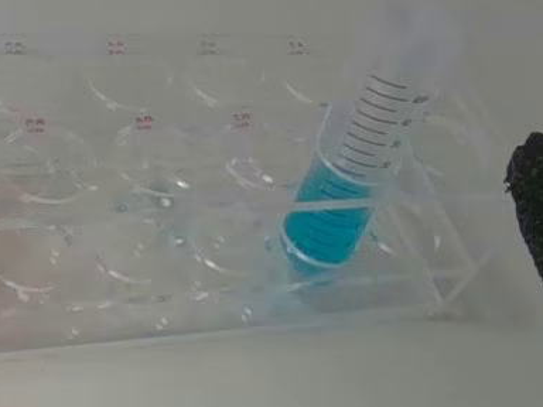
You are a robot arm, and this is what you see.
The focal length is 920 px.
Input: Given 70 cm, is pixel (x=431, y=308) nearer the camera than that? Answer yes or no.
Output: yes
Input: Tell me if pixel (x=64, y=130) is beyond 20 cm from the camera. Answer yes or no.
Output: yes
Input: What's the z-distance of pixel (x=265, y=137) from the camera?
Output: About 43.3 cm.
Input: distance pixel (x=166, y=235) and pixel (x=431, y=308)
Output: Roughly 11.7 cm in a straight line.
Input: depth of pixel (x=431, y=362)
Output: Close to 39.0 cm.
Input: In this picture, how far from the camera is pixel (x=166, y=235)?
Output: Approximately 36.9 cm.
